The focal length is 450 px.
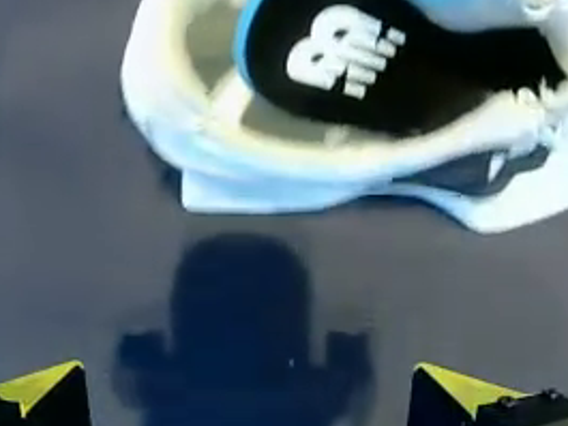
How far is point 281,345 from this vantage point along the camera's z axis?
0.23 metres

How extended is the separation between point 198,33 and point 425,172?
9.8cm

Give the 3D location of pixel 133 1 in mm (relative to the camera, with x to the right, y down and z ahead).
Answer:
(-86, -124, 232)

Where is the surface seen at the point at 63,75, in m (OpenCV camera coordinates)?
(-0.125, -0.079, 0.227)

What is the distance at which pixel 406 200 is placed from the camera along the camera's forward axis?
0.23m

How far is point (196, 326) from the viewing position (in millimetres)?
223

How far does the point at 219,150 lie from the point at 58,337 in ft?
0.50

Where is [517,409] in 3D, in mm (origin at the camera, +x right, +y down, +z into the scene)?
(46, 38, 74)

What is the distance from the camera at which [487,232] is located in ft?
0.77

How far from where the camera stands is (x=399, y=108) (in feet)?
0.59

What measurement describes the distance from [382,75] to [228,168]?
70 millimetres

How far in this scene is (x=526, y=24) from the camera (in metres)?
0.16

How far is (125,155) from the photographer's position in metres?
0.23

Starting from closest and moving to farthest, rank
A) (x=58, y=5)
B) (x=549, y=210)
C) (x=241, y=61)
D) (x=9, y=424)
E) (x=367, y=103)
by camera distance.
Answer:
1. (x=9, y=424)
2. (x=241, y=61)
3. (x=367, y=103)
4. (x=549, y=210)
5. (x=58, y=5)

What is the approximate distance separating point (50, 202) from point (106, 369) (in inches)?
3.77

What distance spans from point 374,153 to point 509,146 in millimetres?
52

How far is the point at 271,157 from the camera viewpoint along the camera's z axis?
148 millimetres

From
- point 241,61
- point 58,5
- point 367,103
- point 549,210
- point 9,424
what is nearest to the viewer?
point 9,424

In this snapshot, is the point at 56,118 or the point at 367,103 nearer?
the point at 367,103

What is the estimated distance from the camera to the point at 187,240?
0.741 feet

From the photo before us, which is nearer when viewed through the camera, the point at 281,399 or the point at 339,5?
the point at 339,5

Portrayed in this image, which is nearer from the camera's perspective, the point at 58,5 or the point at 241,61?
the point at 241,61

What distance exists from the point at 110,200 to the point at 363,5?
15.8cm
